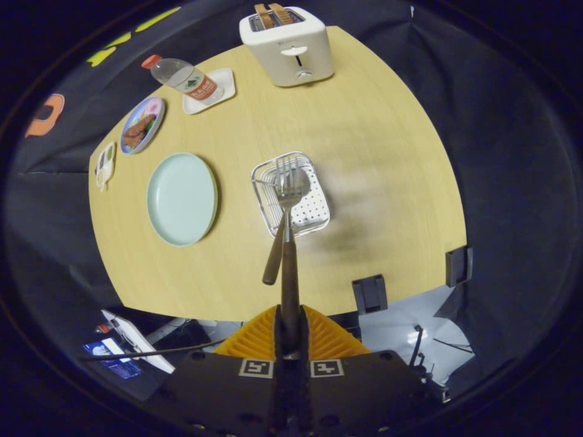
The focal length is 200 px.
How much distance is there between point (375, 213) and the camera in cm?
29.0

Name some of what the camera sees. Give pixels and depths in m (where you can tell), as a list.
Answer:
- white toaster [289, 45]
- light wooden table [362, 152]: 0.288 m
- spoon [282, 218]
- small patterned plate [142, 125]
- wire cutlery holder [313, 204]
- white square dish [226, 80]

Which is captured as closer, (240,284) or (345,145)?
(345,145)

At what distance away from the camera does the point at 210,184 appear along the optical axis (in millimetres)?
341

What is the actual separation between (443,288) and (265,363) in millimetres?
1424

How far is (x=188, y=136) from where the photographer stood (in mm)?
359

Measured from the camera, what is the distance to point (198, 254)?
1.224ft

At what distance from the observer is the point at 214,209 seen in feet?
1.079

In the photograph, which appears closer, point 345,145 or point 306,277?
point 345,145

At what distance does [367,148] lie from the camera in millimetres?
286

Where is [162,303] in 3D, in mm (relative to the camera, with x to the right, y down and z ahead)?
(-392, 292, 436)

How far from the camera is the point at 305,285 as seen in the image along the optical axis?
32.5 centimetres

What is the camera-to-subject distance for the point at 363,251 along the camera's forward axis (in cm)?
29.8

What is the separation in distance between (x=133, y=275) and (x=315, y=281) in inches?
23.06

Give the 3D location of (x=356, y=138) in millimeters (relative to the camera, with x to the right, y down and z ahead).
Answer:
(107, -155, 289)

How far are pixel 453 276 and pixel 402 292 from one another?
10.7 cm

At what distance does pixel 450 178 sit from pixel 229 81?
20.16 inches

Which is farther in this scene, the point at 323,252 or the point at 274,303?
the point at 274,303
